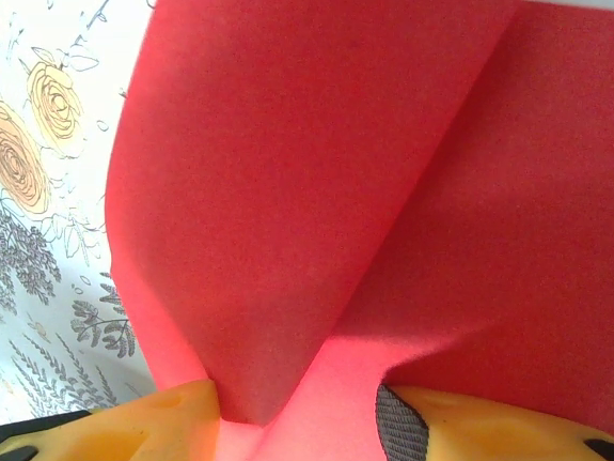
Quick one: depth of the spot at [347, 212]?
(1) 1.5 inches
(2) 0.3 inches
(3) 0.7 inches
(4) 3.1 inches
(4)
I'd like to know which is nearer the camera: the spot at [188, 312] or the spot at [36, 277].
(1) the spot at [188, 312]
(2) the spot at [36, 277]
(1)
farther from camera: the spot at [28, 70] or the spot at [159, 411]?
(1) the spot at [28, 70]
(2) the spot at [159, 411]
(1)
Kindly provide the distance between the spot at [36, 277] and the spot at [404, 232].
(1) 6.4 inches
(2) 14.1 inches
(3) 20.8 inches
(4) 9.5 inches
(1)
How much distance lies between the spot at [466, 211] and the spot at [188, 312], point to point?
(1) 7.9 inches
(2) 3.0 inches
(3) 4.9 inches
(2)
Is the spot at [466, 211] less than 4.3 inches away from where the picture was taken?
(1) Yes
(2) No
(1)
